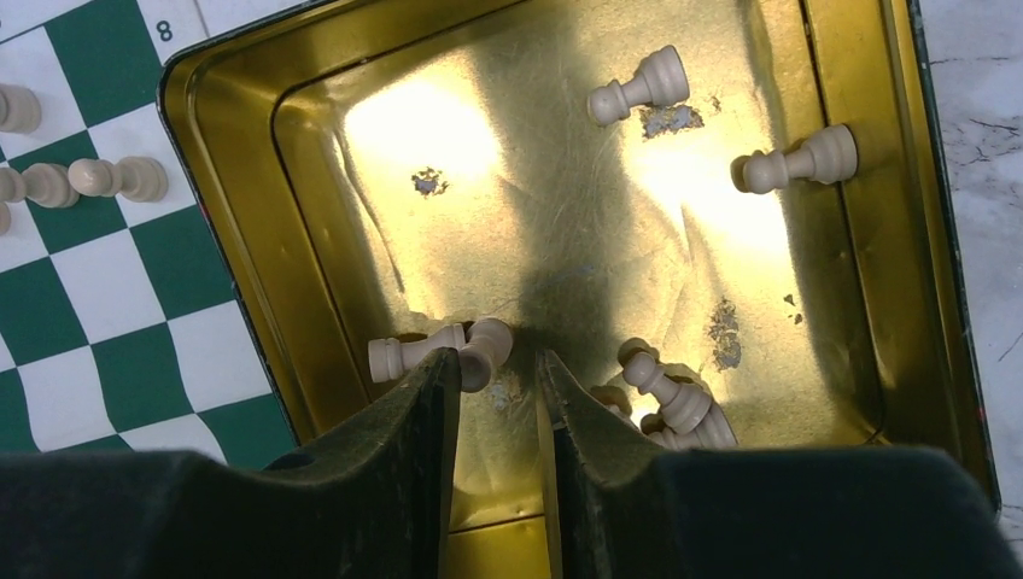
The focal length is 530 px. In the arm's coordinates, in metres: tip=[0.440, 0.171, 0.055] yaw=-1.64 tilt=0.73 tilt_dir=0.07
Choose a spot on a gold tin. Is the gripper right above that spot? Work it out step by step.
Gold tin: at (584, 232)
Spot straight below the gripper: (509, 336)
Offset right in the image ≈ 0.025 m
Offset up in the image ≈ 0.035 m
Image right, in the arm's axes = (cos(yaw), sin(yaw)) = (cos(-1.64), sin(-1.64)) = (-0.069, -0.998)
Image up, in the arm's axes = (-sin(yaw), cos(yaw)) = (0.998, -0.069)
Move = offset right × image right + offset up × image up = 0.025 × (-0.069, -0.998) + 0.035 × (0.998, -0.069) = (0.033, -0.027) m
Goal = tip + move = (0.440, 0.171) + (0.033, -0.027) = (0.473, 0.144) m
Length of the move = √(0.033² + (-0.027)²) = 0.043 m
Lined up (within 0.02 m)? 0.043 ≥ 0.02, so no
